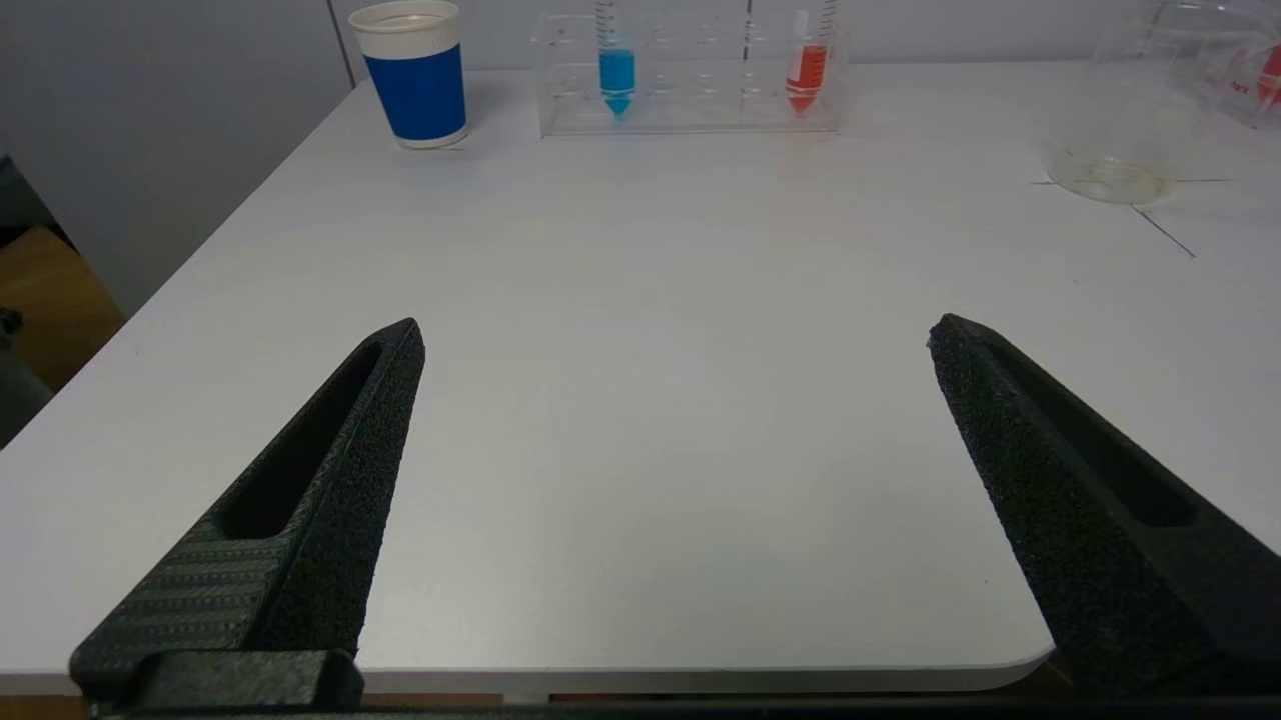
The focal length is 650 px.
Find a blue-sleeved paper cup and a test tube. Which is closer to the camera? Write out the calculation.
Blue-sleeved paper cup: at (406, 31), depth ≈ 43.9 cm
Test tube: at (615, 56), depth ≈ 50.1 cm
Compare the depths: 43.9 < 50.1
Closer to the camera: blue-sleeved paper cup
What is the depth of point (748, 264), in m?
0.37
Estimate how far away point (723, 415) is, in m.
0.29
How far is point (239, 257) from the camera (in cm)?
39.3
